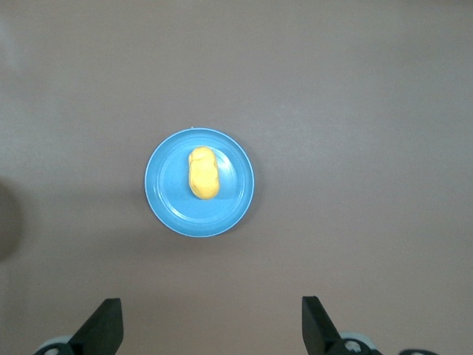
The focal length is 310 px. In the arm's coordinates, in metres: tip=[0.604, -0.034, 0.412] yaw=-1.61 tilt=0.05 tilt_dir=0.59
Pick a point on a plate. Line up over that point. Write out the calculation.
Plate: pixel (235, 202)
Spot straight below the gripper: (230, 205)
Offset right in the picture ≈ 0.009 m
Offset up in the picture ≈ 0.006 m
Picture right, in the arm's axes = (cos(yaw), sin(yaw)) = (cos(-1.61), sin(-1.61)) = (-0.039, -0.999)
Picture up, in the arm's axes = (-sin(yaw), cos(yaw)) = (0.999, -0.039)
Move = offset right · picture right + offset up · picture up = 0.009 · (-0.039, -0.999) + 0.006 · (0.999, -0.039) = (0.006, -0.009) m
Target = tip + move = (0.604, -0.034) + (0.006, -0.009) = (0.610, -0.043) m
Distance to move = √(0.006² + (-0.009)²) = 0.011 m
Lined up to begin with (within 0.02 m)? 0.011 < 0.02, so yes
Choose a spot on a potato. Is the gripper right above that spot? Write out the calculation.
Potato: pixel (204, 173)
Spot straight below the gripper: (230, 205)
Offset right in the picture ≈ -0.042 m
Offset up in the picture ≈ 0.061 m
Picture right, in the arm's axes = (cos(yaw), sin(yaw)) = (cos(-1.61), sin(-1.61)) = (-0.039, -0.999)
Picture up, in the arm's axes = (-sin(yaw), cos(yaw)) = (0.999, -0.039)
Move = offset right · picture right + offset up · picture up = -0.042 · (-0.039, -0.999) + 0.061 · (0.999, -0.039) = (0.063, 0.040) m
Target = tip + move = (0.604, -0.034) + (0.063, 0.040) = (0.667, 0.006) m
Distance to move = √(0.063² + 0.040²) = 0.075 m
Lined up (within 0.02 m)? 0.075 ≥ 0.02, so no
